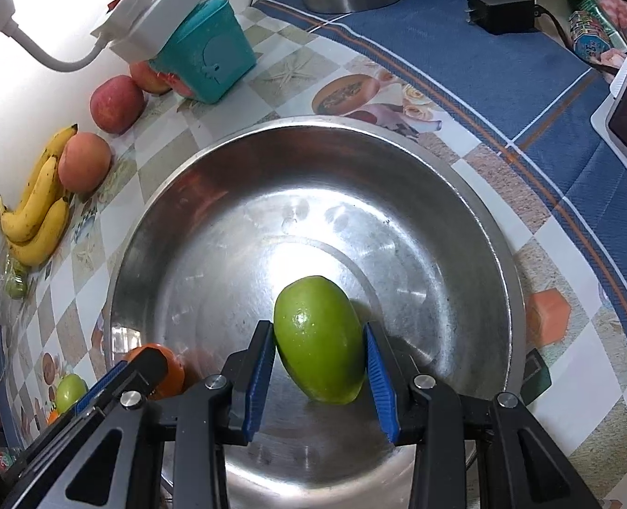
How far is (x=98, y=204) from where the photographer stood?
245 mm

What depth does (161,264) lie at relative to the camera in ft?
0.58

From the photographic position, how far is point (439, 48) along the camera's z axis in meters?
0.18

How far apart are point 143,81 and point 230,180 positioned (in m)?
0.22

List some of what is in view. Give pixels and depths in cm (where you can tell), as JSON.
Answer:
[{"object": "green mango", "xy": [317, 337], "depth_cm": 10.4}, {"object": "black adapter", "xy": [501, 8]}, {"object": "blue striped cloth", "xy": [479, 56], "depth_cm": 16.4}]

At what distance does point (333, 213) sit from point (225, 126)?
130 millimetres

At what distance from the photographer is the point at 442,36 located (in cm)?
18.0

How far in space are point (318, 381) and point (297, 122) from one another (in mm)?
129

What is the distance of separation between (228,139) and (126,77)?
9.76 inches

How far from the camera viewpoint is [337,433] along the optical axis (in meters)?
0.13

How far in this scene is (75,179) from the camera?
0.740 feet

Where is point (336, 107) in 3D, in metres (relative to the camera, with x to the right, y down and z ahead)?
(0.016, -0.104, 0.182)

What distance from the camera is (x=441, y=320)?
0.12 metres

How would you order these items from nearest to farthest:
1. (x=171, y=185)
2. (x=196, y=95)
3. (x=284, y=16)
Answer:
(x=171, y=185) → (x=196, y=95) → (x=284, y=16)

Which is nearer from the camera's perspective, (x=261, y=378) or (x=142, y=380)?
(x=261, y=378)

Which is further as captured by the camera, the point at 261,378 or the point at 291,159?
the point at 291,159

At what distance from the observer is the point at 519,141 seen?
0.452ft

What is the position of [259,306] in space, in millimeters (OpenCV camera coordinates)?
(-31, 30, 159)
